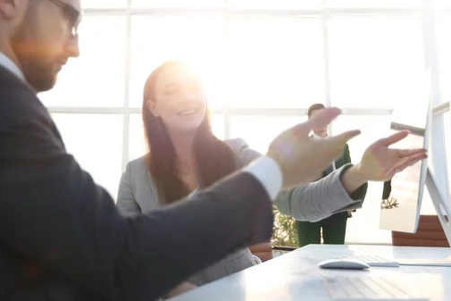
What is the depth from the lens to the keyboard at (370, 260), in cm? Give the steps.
Edge pixels: (342, 259), (397, 261)
True size across the line of sight ~ 13.9 cm
Size in pixels = sqrt((397 - 342)**2 + (261 - 259)**2) = 55 px
Focal length ~ 460 px
Depth = focal length * true size / size in pixels = 460 * 13.9 / 55 = 116.3 cm
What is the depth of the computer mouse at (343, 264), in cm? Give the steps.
Edge pixels: (318, 264), (369, 266)
True size across the line of sight ~ 11.7 cm
Size in pixels = sqrt((369 - 318)**2 + (266 - 264)**2) = 51 px
Depth = focal length * true size / size in pixels = 460 * 11.7 / 51 = 105.5 cm
